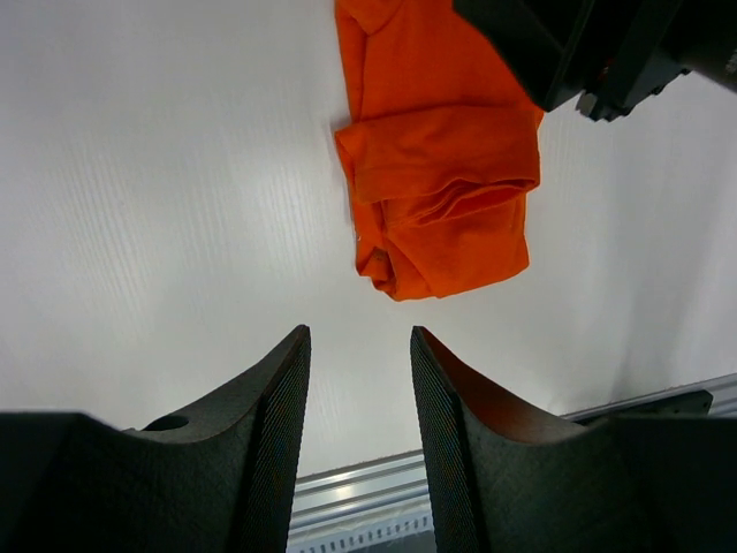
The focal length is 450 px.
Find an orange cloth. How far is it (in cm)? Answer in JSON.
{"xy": [439, 146], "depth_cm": 30.0}
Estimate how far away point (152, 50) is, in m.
0.268
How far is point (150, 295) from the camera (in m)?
0.335
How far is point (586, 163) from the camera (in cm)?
36.6
